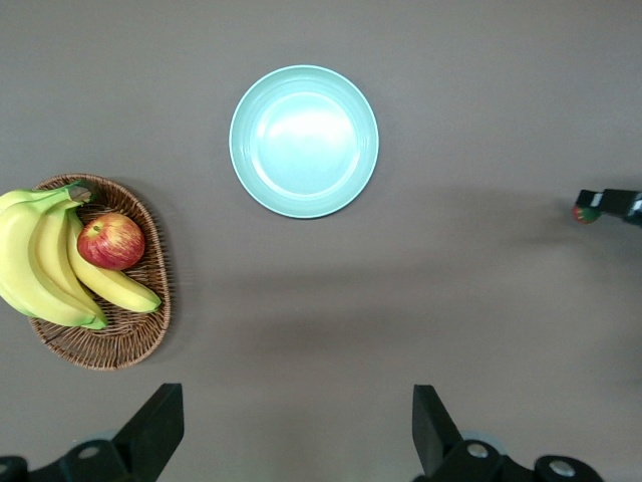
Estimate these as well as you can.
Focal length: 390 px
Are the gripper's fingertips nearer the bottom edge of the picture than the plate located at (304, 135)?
Yes.
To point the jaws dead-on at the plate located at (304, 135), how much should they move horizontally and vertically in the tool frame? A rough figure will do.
Left by 0.02 m, then up by 0.18 m.
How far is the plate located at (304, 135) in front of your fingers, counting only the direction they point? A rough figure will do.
0.38 m.
